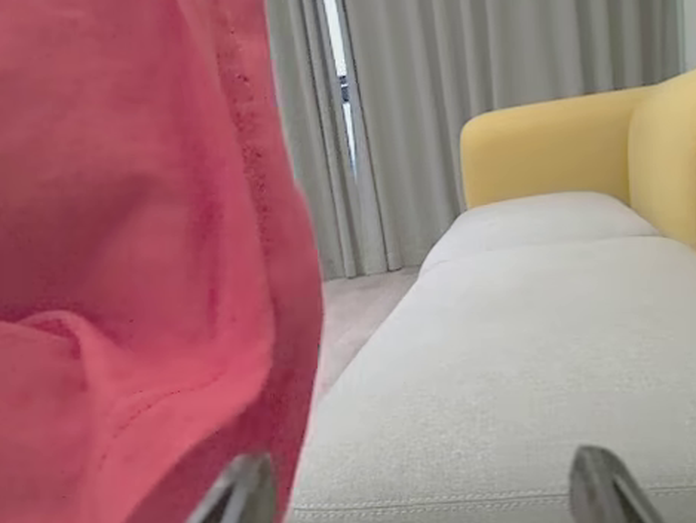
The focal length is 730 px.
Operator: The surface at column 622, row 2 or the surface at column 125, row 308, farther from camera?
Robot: The surface at column 622, row 2.
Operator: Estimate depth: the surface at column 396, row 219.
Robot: 12.2 ft.
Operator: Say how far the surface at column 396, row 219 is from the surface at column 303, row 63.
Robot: 2.7 ft.
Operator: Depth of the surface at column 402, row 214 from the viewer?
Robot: 12.1 ft.
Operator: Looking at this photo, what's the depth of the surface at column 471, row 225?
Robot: 7.0 ft.
